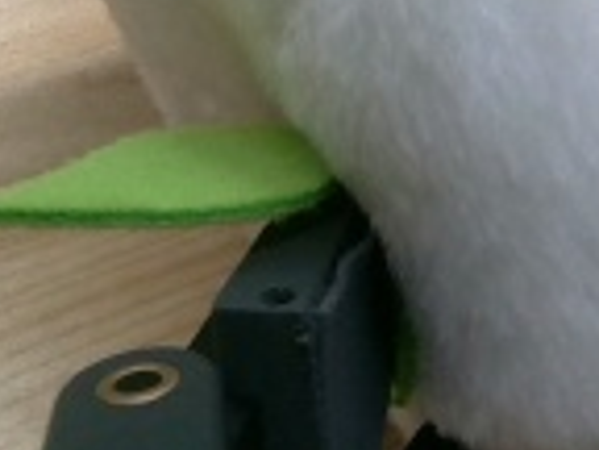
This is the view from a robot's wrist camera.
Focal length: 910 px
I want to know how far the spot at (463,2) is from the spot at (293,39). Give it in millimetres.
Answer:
16 mm
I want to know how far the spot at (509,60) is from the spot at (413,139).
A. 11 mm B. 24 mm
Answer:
A
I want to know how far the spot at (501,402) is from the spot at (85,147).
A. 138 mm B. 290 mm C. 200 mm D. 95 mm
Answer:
D
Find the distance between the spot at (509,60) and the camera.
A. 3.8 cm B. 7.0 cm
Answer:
B
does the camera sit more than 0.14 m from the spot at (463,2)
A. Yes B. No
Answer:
B
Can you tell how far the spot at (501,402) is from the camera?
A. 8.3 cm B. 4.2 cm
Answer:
A
